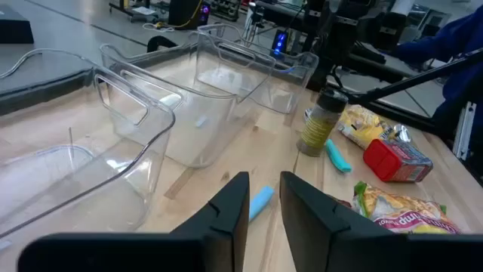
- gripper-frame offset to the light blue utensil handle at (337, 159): Right by 14.1 centimeters, down by 11.2 centimeters, forward by 26.2 centimeters
